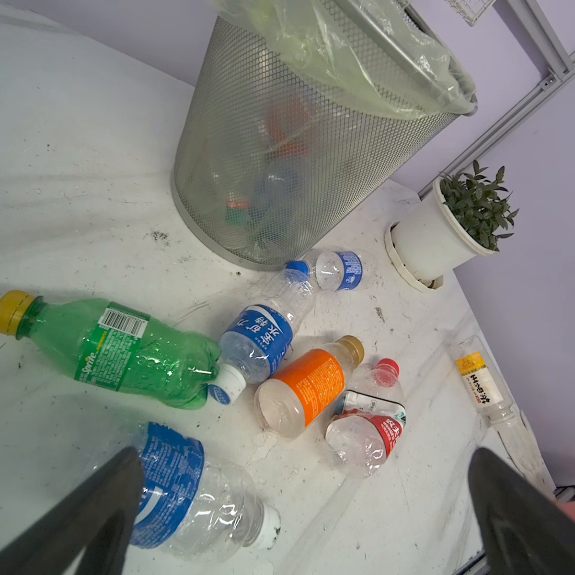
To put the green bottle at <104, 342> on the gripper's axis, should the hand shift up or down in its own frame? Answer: down
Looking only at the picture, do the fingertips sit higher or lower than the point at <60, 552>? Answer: higher
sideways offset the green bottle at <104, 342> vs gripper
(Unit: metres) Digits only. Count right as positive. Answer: -0.15
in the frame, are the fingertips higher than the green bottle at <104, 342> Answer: no
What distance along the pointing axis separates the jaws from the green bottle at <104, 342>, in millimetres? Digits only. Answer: 134
